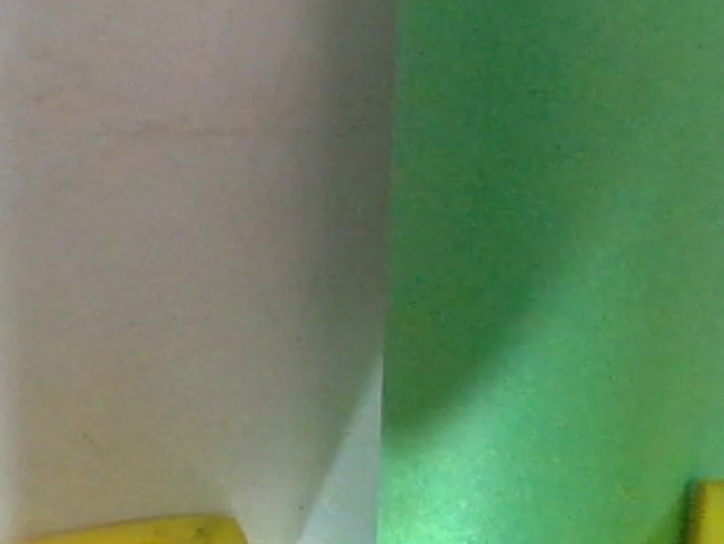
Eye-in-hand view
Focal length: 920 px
How far back from the lens is the spot at (x=43, y=349)?
7.9 centimeters
What is the depth value of the spot at (x=722, y=26)?
7.7 centimeters
Using depth, how far is the spot at (x=43, y=349) from the spot at (x=136, y=176)?
1.7 centimeters
Can you tell if the spot at (x=496, y=206) is more than 3.1 centimeters away from the camera? (Y/N)
Y
Estimate the distance between the camera and the spot at (x=669, y=1).
7.3 centimeters
